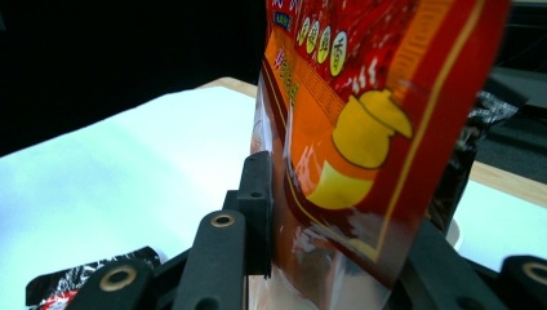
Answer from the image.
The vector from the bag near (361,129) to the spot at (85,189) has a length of 45 cm.
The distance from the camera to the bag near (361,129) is 5 cm.
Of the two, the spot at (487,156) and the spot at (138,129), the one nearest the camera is the spot at (138,129).
